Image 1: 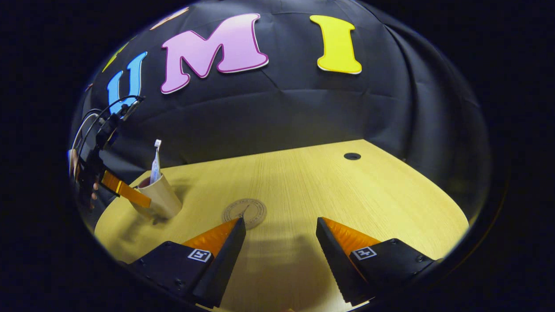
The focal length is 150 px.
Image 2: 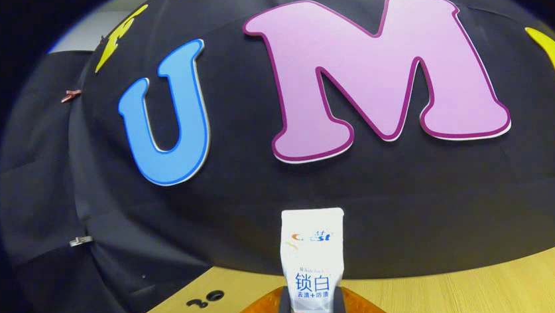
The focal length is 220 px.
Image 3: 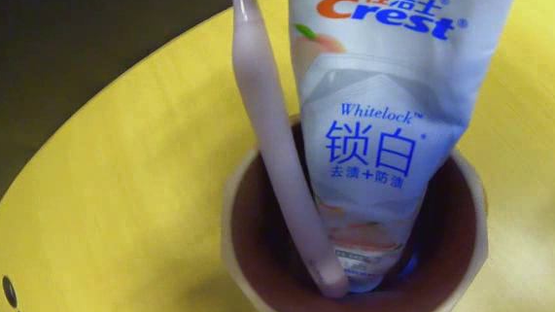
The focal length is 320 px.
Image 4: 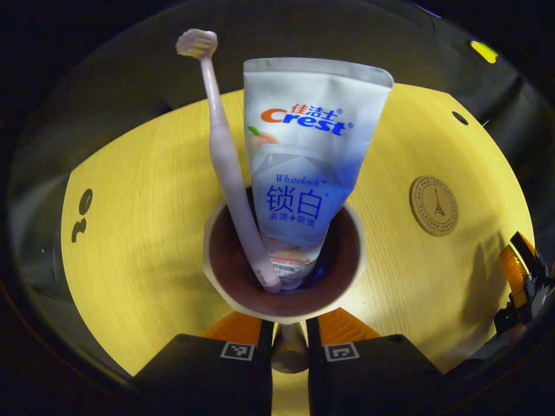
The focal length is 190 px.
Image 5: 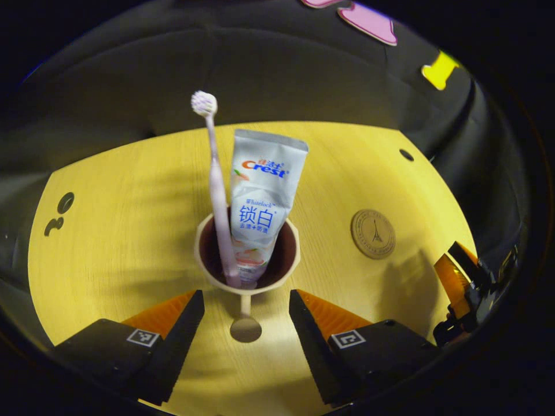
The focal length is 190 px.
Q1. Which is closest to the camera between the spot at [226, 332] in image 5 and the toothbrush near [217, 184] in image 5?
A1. the toothbrush near [217, 184] in image 5

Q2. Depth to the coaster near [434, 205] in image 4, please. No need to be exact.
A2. 0.18 m

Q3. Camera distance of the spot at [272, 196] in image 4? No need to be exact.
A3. 0.07 m

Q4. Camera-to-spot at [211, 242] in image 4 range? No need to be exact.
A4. 0.07 m

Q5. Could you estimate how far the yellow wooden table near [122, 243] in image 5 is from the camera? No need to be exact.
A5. 0.17 m

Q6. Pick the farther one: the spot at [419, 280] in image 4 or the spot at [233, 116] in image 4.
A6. the spot at [233, 116] in image 4

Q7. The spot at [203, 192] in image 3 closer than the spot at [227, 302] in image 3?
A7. no

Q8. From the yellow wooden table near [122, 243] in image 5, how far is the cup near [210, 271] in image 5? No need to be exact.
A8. 0.16 m

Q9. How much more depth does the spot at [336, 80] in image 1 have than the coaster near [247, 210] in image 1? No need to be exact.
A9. 0.12 m

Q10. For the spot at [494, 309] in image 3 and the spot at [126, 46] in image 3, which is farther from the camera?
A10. the spot at [126, 46] in image 3

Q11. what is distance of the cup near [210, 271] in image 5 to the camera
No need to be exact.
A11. 0.11 m

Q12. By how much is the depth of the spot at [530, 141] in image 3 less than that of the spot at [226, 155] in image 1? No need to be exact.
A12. 0.32 m

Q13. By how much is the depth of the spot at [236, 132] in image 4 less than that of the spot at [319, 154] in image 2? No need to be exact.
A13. 0.07 m

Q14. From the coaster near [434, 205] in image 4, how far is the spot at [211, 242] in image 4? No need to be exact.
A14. 0.25 m

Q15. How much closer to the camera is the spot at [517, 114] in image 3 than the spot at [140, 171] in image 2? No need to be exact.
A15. 0.22 m

